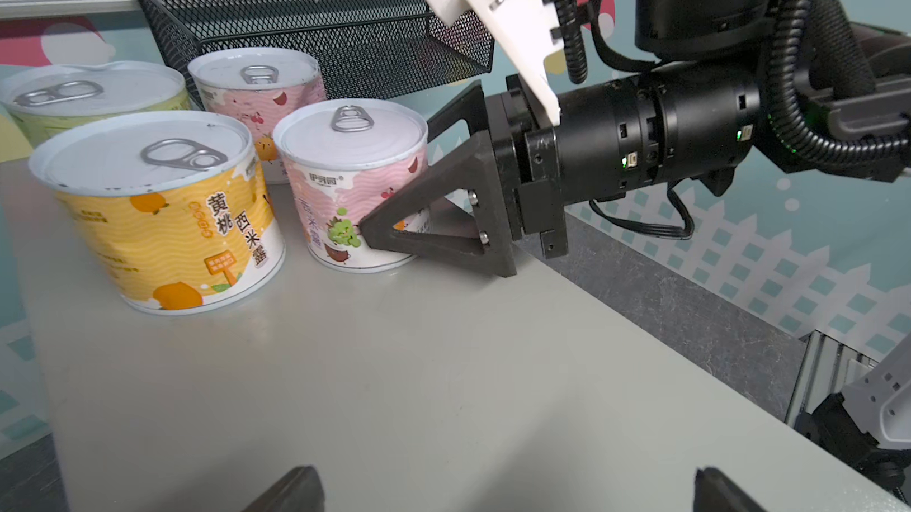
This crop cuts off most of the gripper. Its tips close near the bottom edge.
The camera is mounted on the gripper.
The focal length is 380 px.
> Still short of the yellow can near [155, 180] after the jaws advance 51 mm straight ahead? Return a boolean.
True
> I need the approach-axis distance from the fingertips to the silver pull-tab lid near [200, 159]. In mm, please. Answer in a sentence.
Along the tool axis, the silver pull-tab lid near [200, 159] sits beyond the tool tip by 107 mm.
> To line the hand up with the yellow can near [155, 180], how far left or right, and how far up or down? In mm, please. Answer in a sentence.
The planar move that aligns the end effector with the yellow can near [155, 180] is 136 mm left and 53 mm up.
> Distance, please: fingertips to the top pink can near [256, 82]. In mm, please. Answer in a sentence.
The gap between the jaw tips and the top pink can near [256, 82] is about 262 mm.
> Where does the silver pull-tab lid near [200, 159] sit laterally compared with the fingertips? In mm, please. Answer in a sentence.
The TCP must translate sideways to align with the silver pull-tab lid near [200, 159], by 130 mm left.
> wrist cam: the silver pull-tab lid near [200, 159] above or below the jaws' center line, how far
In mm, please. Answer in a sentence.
In the gripper's frame, the silver pull-tab lid near [200, 159] sits relative to its pointing line, up or down, at 57 mm up.
